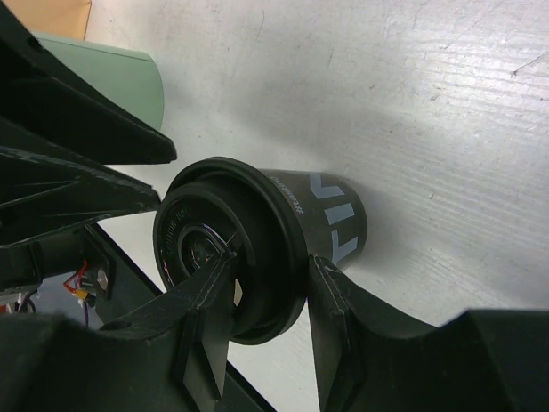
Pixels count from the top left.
Query: Is it the surface at 301,231 or the surface at 347,48 that's closer to the camera?
Result: The surface at 301,231.
Query: what is the distance from camera to the surface at 291,368 minus the distance to the surface at 58,201
(Unit: cm)
Result: 12.2 cm.
Query: Camera distance of the surface at 8,54? (Unit: cm)
Result: 15.1 cm.
Query: Looking at this photo, what's the depth of the surface at 443,227? (Unit: cm)
Result: 18.9 cm.
Query: Let me check the distance from the surface at 443,227 to the surface at 407,41. (Unit: cm)
Result: 10.3 cm.
Query: Tell me how far into the scene the surface at 407,41 sits, measured from the camera. (Unit: cm)
Result: 18.9 cm.
